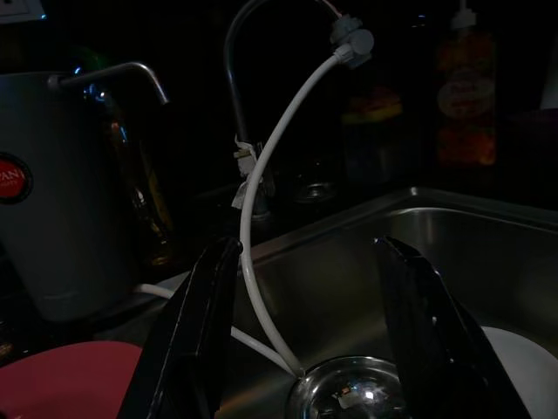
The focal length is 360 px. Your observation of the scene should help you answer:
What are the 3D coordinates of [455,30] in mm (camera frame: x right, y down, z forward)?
(247, -253, 507)

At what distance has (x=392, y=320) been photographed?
9.3 centimetres

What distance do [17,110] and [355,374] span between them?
16.61 inches

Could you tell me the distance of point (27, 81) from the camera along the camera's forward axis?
28.9 cm

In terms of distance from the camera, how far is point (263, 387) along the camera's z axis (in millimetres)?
426

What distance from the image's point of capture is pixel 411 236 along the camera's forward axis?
52.3cm

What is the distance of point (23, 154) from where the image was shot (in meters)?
0.294

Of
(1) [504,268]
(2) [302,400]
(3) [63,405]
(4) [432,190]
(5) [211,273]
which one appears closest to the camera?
(5) [211,273]

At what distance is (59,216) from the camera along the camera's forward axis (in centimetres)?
32.1

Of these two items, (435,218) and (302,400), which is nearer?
(302,400)

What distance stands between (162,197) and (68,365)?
0.687 feet

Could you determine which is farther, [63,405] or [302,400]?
[302,400]

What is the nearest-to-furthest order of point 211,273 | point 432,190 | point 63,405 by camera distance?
1. point 211,273
2. point 63,405
3. point 432,190

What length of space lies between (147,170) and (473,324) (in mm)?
397

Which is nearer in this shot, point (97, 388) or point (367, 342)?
point (97, 388)

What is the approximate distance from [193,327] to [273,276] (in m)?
0.392

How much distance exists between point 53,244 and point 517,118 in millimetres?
630

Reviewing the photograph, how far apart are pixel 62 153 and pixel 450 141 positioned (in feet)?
1.694

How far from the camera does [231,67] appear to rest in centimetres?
43.9

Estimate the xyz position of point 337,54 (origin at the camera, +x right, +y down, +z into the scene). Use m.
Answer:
(0.061, -0.170, 0.395)

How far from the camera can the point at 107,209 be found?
36.0cm

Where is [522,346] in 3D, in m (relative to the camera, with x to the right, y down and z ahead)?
(0.289, 0.169, 0.426)

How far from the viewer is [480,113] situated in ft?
1.695
